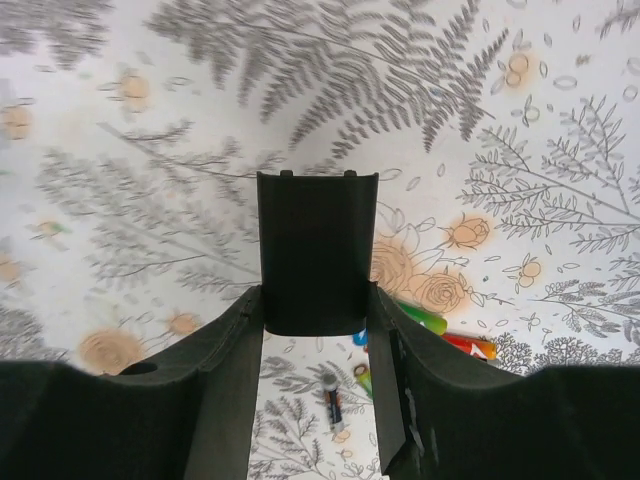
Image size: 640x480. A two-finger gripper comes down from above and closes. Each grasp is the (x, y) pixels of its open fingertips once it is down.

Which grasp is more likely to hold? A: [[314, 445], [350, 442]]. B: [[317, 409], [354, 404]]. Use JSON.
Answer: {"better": "B", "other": "misses"}

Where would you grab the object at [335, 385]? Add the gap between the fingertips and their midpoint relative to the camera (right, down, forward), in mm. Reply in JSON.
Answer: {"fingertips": [[312, 401], [357, 395]], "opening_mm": 30, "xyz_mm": [10, 101, 257]}

